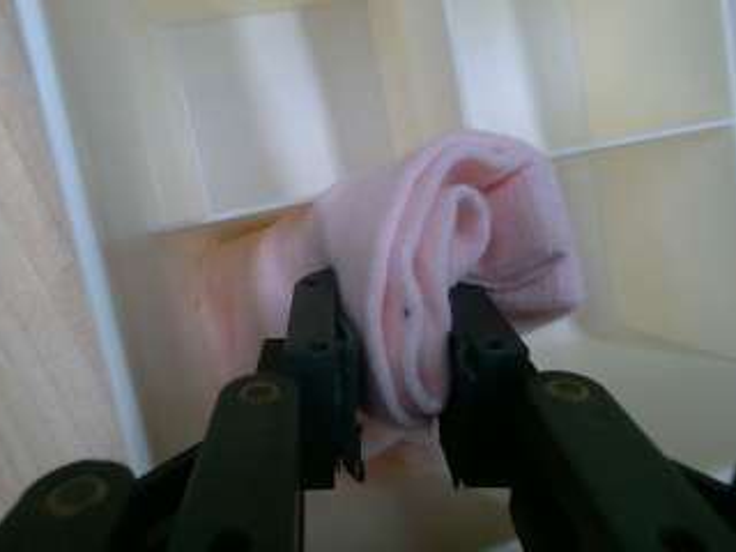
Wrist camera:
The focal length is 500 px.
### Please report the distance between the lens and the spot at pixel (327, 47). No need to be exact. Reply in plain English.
Approximately 142 mm.

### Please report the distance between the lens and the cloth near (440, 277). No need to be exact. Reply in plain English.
Approximately 81 mm.

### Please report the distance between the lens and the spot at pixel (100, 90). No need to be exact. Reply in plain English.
Approximately 131 mm.

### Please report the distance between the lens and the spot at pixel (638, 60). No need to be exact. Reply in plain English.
Approximately 162 mm.

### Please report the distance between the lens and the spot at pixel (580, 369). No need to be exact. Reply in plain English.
Approximately 166 mm.

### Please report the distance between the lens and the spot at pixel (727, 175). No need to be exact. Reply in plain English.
Approximately 171 mm.

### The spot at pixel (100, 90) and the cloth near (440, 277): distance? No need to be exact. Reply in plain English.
It's about 110 mm.

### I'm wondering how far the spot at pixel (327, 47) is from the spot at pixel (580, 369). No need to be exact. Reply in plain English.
It comes to 127 mm.

